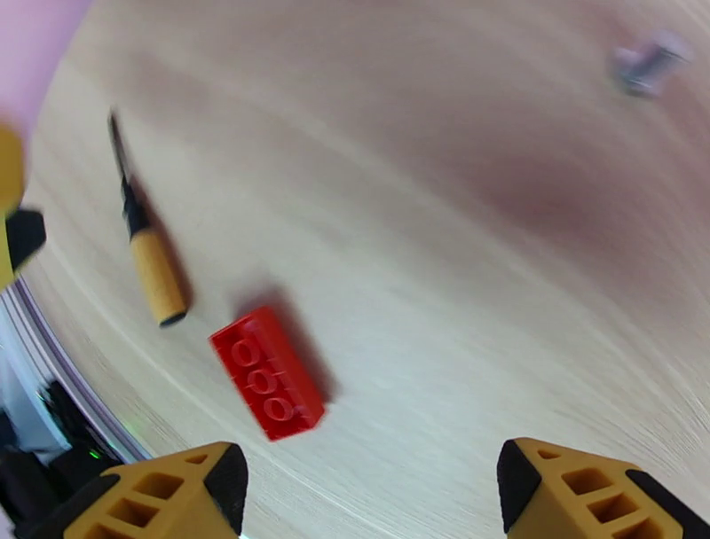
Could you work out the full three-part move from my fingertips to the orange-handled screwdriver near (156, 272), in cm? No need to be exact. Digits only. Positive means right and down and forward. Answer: (-12, 0, 11)
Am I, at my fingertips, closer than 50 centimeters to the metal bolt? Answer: yes
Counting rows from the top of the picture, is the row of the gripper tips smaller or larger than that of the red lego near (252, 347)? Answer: larger
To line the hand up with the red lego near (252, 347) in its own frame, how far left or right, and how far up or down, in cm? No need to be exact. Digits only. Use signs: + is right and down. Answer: (-6, 2)
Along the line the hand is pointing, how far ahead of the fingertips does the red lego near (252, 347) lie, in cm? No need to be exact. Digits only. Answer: 8
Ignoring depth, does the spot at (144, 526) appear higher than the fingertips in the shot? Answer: no
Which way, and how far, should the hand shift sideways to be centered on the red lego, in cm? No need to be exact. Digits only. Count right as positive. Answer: -6
